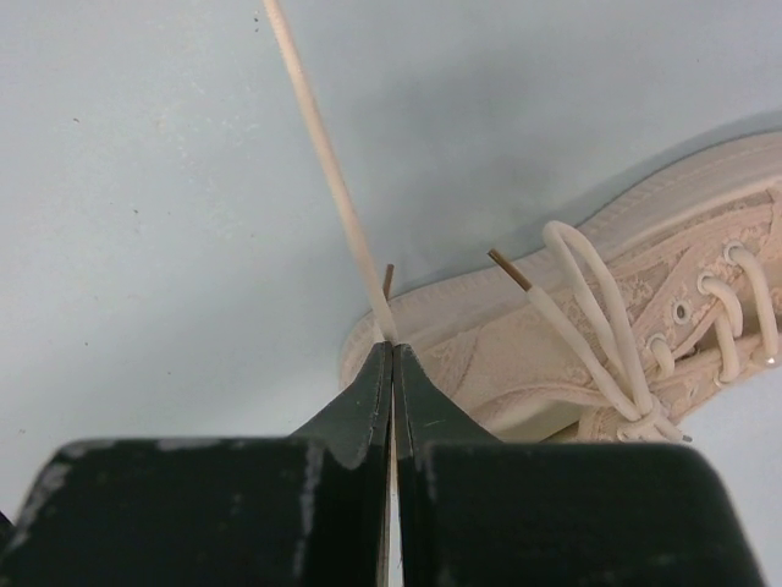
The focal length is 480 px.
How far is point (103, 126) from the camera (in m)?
0.18
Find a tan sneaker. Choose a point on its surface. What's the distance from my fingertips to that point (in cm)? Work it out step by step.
Where the fingertips would meet: pixel (392, 350), depth ≈ 14.9 cm
Tan sneaker: pixel (688, 245), depth ≈ 17.1 cm
Ahead = object depth − fingertip depth = 17.1 − 14.9 = 2.2 cm
Right of the fingertips ≈ 10.7 cm
Down from the fingertips ≈ -3.5 cm
Distance = √(ahead² + right² + down²) = √(2.2² + 10.7² + (-3.5)²) = 11.5 cm
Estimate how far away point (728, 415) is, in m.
0.27
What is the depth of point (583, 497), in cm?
3.2
